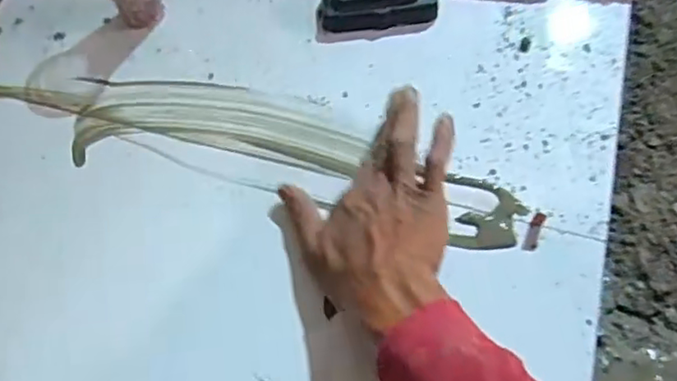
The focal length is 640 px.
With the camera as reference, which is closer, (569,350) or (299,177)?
(569,350)

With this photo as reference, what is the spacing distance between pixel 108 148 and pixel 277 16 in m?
0.196

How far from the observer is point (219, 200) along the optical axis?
1.696 ft

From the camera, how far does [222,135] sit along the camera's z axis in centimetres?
54.7

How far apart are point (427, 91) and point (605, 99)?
0.152m

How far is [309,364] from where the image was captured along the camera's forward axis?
0.458 m

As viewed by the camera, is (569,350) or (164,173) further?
(164,173)

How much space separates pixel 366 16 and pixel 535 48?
6.16 inches

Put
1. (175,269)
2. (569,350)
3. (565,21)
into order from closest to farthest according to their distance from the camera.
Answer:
(569,350)
(175,269)
(565,21)

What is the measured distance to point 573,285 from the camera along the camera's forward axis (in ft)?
1.533

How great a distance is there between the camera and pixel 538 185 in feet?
1.657

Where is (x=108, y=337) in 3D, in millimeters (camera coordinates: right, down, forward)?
(-168, 107, 479)

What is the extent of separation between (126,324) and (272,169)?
16.0 cm

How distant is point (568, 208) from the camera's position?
0.493 metres

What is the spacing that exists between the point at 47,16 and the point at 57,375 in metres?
0.349

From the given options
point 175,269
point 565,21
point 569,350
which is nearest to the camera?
point 569,350

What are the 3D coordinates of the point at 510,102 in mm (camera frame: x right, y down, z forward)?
(148, -76, 540)

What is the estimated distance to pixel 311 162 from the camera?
52.7 centimetres

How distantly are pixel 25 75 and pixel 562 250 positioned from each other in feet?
1.622

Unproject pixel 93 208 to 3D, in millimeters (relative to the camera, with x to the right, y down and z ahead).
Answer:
(-199, 14, 525)

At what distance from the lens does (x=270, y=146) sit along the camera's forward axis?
0.539 meters

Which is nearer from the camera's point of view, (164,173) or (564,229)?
(564,229)

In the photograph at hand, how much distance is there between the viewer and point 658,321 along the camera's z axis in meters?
0.464
